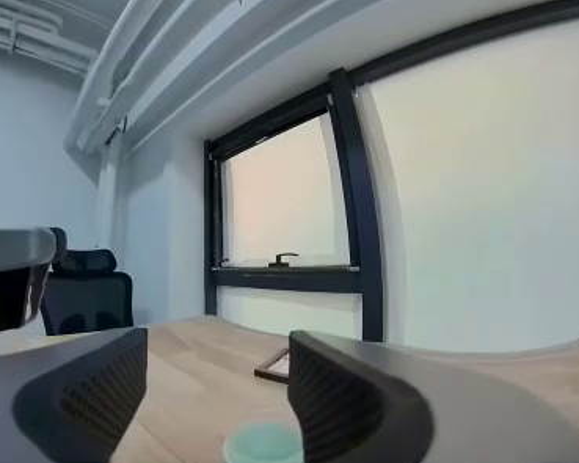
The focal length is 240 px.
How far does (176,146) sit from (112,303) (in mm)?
983

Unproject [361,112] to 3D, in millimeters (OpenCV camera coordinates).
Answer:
(331, -497, 978)

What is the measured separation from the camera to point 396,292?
92.0cm

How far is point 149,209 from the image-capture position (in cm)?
134.4

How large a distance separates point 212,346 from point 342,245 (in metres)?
0.67

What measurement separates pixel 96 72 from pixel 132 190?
95.7cm

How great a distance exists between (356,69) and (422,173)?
533 mm

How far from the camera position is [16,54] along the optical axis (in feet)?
2.76

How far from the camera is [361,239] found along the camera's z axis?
2.995 ft

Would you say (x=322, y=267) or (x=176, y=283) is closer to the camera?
(x=322, y=267)

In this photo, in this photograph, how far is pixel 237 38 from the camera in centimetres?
91.7

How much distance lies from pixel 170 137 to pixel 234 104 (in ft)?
1.61

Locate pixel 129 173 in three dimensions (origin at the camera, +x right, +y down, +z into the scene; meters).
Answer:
(-1.311, -0.491, 1.625)

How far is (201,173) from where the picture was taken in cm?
140.0

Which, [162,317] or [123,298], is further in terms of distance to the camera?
[162,317]

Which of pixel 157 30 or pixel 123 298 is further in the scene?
pixel 157 30

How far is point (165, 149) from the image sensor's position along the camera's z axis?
128.3cm

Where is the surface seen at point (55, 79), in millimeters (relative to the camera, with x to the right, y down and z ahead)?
(-2072, -1469, 1228)

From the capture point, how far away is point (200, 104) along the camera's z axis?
1122 mm

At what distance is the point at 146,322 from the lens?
4.067 ft

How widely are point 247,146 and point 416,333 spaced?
1.21 m
